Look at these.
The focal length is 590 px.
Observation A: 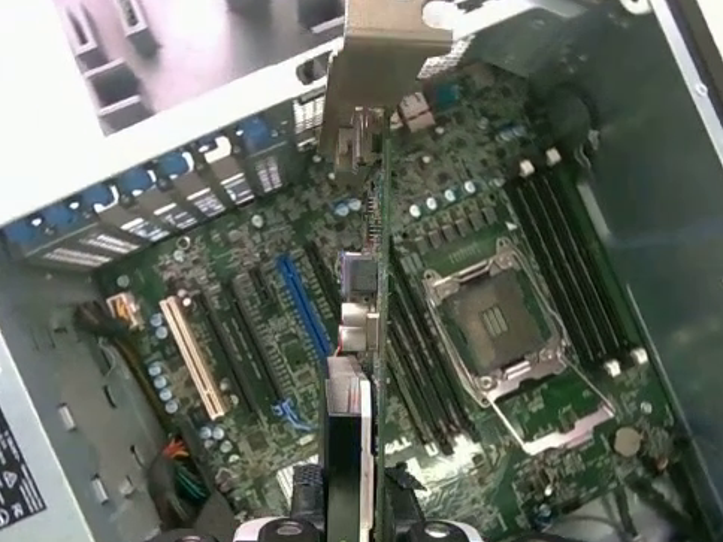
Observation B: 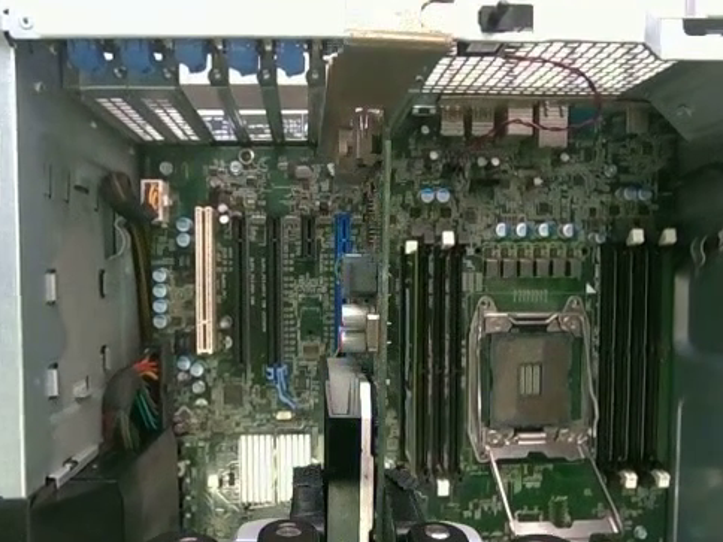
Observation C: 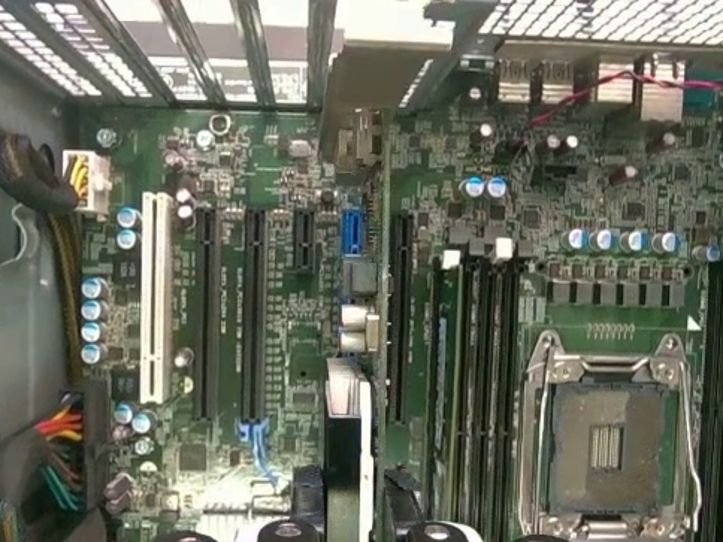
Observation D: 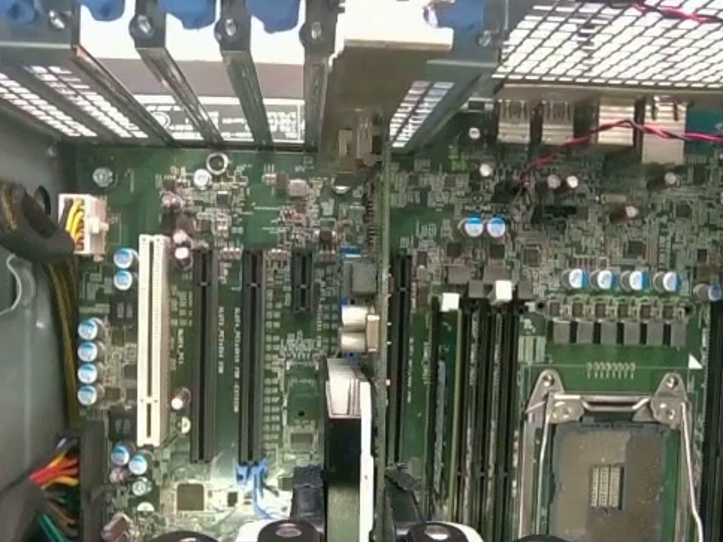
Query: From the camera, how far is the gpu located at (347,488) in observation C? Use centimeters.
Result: The gpu located at (347,488) in observation C sits 12.9 cm from the camera.
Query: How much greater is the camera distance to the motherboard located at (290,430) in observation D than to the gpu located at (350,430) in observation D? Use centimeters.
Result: The motherboard located at (290,430) in observation D sits deeper in the scene than the gpu located at (350,430) in observation D, by 11.7 cm.
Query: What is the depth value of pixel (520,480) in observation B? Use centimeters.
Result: The z-distance from the camera to pixel (520,480) in observation B is 36.7 cm.
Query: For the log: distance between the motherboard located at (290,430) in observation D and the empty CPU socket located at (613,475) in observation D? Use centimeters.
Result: The 3D distance between the motherboard located at (290,430) in observation D and the empty CPU socket located at (613,475) in observation D comes to 14.4 cm.
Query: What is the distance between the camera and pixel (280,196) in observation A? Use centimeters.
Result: Looking through the camera, pixel (280,196) in observation A is about 40.5 cm away.
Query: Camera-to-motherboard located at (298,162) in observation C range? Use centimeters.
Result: The distance between the lens and the motherboard located at (298,162) in observation C is 25.4 cm.
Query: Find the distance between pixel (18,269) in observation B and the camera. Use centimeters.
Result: The distance from the camera to pixel (18,269) in observation B is 20.3 cm.
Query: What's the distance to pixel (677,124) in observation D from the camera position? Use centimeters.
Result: The estimated depth of pixel (677,124) in observation D from the camera is 23.5 cm.
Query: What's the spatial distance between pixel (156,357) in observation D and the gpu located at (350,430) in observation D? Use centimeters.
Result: The vector from pixel (156,357) in observation D to the gpu located at (350,430) in observation D has a length of 12.9 cm.
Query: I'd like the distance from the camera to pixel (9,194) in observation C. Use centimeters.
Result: From where the picture was taken, pixel (9,194) in observation C is about 18.5 cm away.
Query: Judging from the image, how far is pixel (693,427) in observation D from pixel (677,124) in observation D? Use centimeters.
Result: Pixel (693,427) in observation D and pixel (677,124) in observation D sit about 13.2 cm from each other.
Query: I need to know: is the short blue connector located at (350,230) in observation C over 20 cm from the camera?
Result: Yes.
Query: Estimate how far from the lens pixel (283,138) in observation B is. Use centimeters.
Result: The camera depth at pixel (283,138) in observation B is 34.1 cm.
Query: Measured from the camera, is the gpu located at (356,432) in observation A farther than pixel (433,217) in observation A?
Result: No.
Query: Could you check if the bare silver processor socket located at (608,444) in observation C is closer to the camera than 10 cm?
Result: No.
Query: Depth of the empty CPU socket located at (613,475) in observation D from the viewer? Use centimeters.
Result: From the look of it, the empty CPU socket located at (613,475) in observation D is 26.1 cm from the camera.
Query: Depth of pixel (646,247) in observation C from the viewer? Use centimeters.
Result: Along the camera's viewing axis, pixel (646,247) in observation C is 26.6 cm out.
